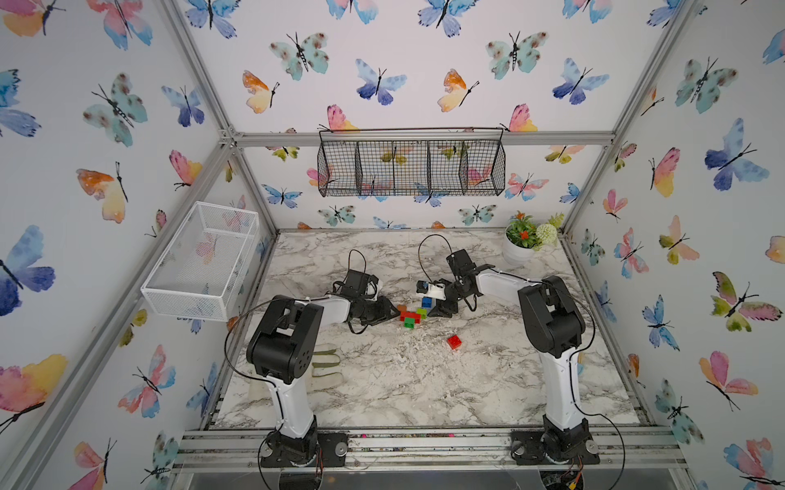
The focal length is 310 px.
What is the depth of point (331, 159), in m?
0.99
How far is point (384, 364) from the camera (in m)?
0.89
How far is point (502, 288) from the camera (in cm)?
68.5
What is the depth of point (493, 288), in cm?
72.1
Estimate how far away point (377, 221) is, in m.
1.25
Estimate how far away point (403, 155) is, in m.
0.98
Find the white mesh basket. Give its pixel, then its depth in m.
(206, 261), 0.880 m
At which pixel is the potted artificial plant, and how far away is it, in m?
(523, 236), 1.003 m
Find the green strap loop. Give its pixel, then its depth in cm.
(322, 364), 89.0 cm
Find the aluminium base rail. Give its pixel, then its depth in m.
(199, 451), 0.761 m
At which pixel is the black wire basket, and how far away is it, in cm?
(364, 162), 100.2 cm
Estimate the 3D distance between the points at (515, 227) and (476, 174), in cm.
22.2
